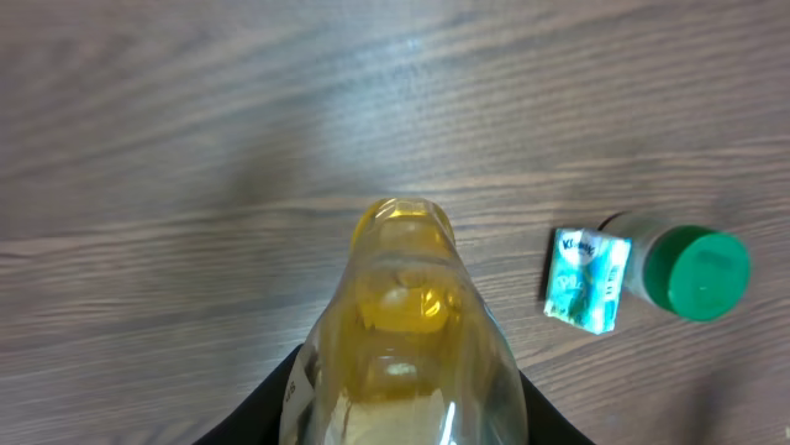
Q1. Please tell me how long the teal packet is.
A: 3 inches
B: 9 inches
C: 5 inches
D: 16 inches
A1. A

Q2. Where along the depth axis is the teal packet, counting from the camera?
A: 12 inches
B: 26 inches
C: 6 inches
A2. A

